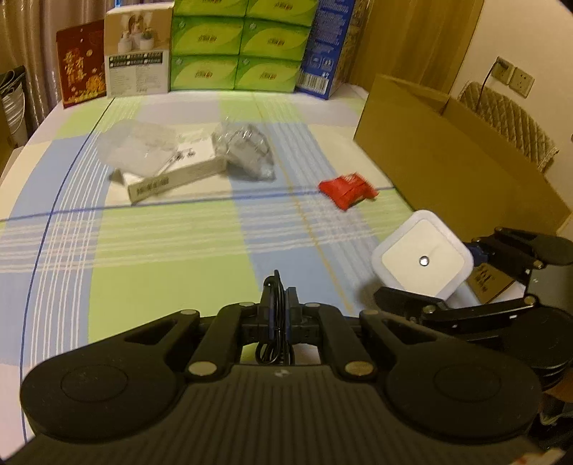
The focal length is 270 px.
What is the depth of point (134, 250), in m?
0.212
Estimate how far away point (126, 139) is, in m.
0.241
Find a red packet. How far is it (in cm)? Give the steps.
Location: (349, 189)
Endpoints: (341, 175), (354, 203)
Size in the image = √((354 − 341)² + (203 − 175)²) = 31 px
Real size ≈ 3.7 cm
Distance = focal length × real size ÷ size in the image = 270 × 3.7 ÷ 31 = 32.2 cm
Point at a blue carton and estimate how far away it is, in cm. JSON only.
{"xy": [337, 26], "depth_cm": 40.4}
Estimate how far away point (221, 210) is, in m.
0.264
